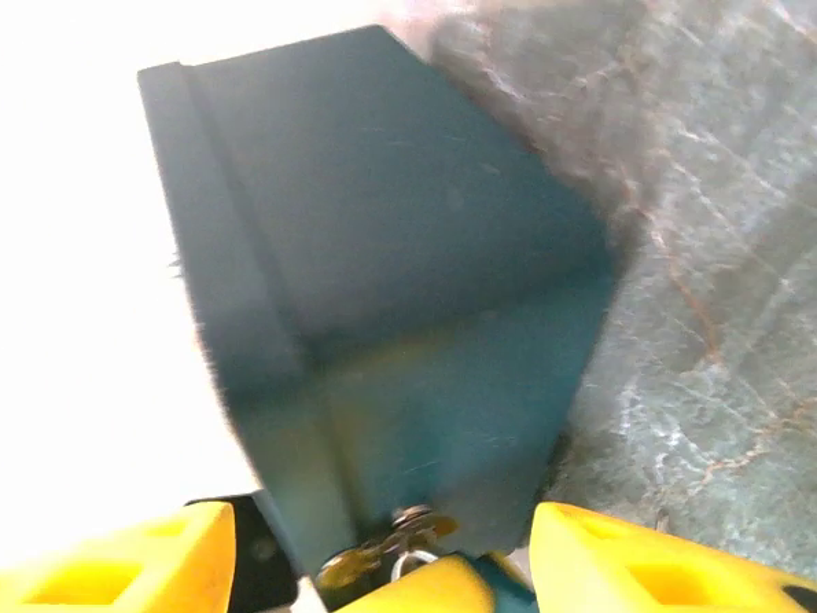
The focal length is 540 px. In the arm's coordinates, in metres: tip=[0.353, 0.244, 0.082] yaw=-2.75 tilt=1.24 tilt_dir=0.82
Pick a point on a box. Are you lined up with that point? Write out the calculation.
Box: at (392, 275)
Spot straight below the gripper: (687, 413)
Offset right in the picture ≈ -0.027 m
Offset up in the picture ≈ 0.033 m
Picture right, in the arm's axes = (cos(yaw), sin(yaw)) = (cos(-2.75), sin(-2.75)) = (-0.924, -0.382)
Picture up, in the arm's axes = (-sin(yaw), cos(yaw)) = (0.382, -0.924)
Move = offset right × picture right + offset up × picture up = -0.027 × (-0.924, -0.382) + 0.033 × (0.382, -0.924) = (0.038, -0.020) m
Goal = tip + move = (0.353, 0.244) + (0.038, -0.020) = (0.391, 0.224) m
Length of the move = √(0.038² + (-0.020)²) = 0.043 m
Lined up (within 0.02 m)? 0.043 ≥ 0.02, so no
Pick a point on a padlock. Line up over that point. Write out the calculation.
Padlock: at (505, 588)
Spot straight below the gripper: (687, 413)
Offset right in the picture ≈ 0.009 m (as if seen from straight overhead; perspective puts the point's pixel left of the landing spot)
Offset up in the picture ≈ -0.037 m
Picture right, in the arm's axes = (cos(yaw), sin(yaw)) = (cos(-2.75), sin(-2.75)) = (-0.924, -0.382)
Picture up, in the arm's axes = (-sin(yaw), cos(yaw)) = (0.382, -0.924)
Move = offset right × picture right + offset up × picture up = 0.009 × (-0.924, -0.382) + (-0.037) × (0.382, -0.924) = (-0.022, 0.031) m
Goal = tip + move = (0.353, 0.244) + (-0.022, 0.031) = (0.331, 0.275) m
Length of the move = √((-0.022)² + 0.031²) = 0.038 m
Already lined up (within 0.02 m)? 0.038 ≥ 0.02, so no
